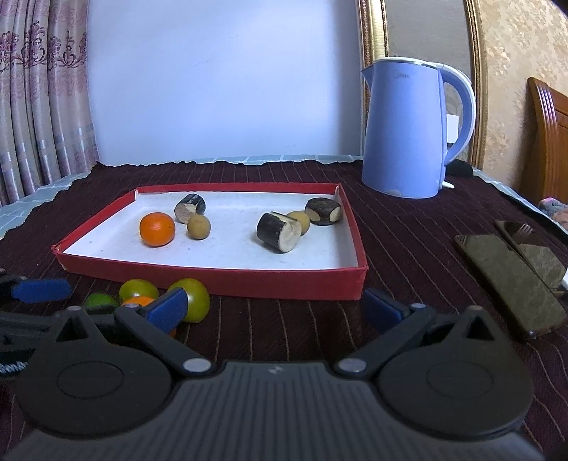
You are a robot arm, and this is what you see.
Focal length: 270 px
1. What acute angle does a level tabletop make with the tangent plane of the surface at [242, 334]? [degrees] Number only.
0
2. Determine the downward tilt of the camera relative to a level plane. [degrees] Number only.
29
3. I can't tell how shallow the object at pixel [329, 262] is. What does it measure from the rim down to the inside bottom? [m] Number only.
0.031
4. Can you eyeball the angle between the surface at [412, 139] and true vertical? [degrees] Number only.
8
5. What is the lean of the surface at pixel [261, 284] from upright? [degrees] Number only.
7
